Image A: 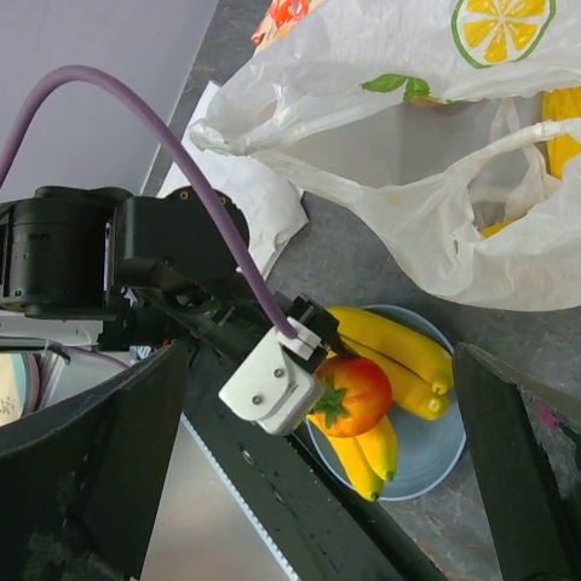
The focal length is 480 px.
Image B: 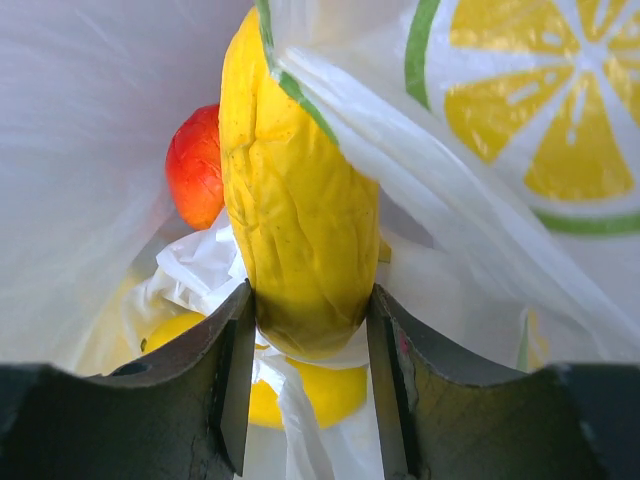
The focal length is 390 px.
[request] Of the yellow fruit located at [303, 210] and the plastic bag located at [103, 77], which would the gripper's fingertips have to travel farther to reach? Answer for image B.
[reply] the plastic bag
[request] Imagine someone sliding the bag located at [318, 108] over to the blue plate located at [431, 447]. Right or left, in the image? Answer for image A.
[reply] right
